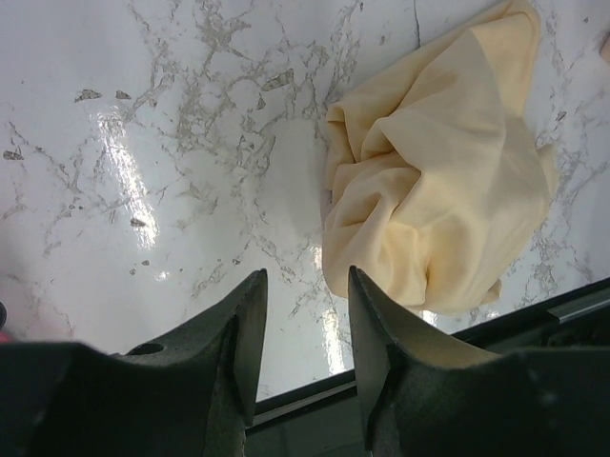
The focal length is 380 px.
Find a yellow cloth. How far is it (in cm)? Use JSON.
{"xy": [441, 183], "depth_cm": 17.9}
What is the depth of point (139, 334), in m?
0.313
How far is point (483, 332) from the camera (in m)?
0.454
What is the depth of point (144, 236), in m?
0.283
